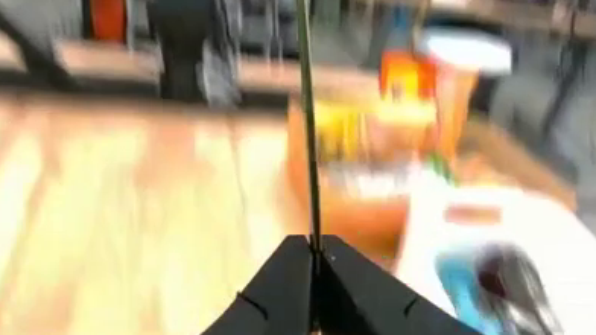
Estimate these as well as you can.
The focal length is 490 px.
Operator: please estimate depth for point x=538, y=89
(Unit: feet)
Robot: 12.0 ft.
Operator: Point x=555, y=8 vs point x=234, y=105, which is nearer the lens?
Robot: Point x=234, y=105.
Operator: Between point x=253, y=194 and point x=570, y=54, which is at greater depth?
Robot: Point x=570, y=54.
Operator: distance point x=570, y=54 and point x=570, y=140
(Unit: feet)
Robot: 2.0 ft.
Operator: What distance separates point x=234, y=105 from point x=253, y=194 (feet)?
Robot: 0.6 ft.
Operator: What's the camera depth reading for point x=513, y=122 (feet)?
Robot: 10.0 ft.
Operator: Kindly provide the distance between point x=513, y=122 and point x=538, y=89. (Unit: feet)
Robot: 2.6 ft.
